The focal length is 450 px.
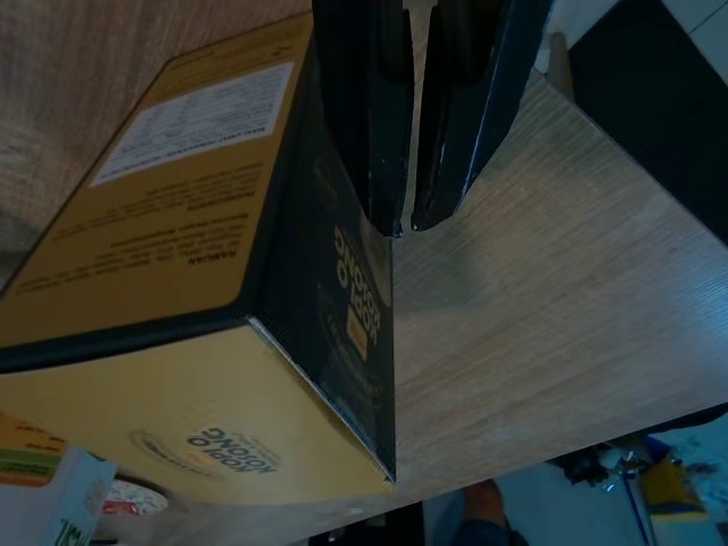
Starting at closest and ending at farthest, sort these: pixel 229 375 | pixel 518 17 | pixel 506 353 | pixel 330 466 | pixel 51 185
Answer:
pixel 518 17 < pixel 229 375 < pixel 330 466 < pixel 51 185 < pixel 506 353

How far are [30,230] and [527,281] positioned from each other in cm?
30.5

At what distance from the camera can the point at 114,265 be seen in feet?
0.350

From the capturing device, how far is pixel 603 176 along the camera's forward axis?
0.228 metres

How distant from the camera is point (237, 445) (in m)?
0.136

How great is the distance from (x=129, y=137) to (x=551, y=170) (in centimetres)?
18.8

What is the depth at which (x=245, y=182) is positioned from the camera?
0.110 metres

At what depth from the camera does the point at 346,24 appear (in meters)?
0.061

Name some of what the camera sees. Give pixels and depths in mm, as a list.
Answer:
- box (172,228): 108 mm

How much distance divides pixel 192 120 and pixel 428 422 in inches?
14.90

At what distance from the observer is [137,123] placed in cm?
15.3

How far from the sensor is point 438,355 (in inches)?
14.05

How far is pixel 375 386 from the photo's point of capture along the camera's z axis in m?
0.155

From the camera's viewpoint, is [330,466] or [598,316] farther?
[598,316]

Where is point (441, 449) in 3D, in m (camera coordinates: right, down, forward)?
(0.087, 0.189, 0.498)

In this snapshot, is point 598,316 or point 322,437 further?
point 598,316

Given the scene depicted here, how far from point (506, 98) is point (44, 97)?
21.3 centimetres

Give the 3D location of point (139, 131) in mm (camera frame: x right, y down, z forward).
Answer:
(-74, -49, 149)
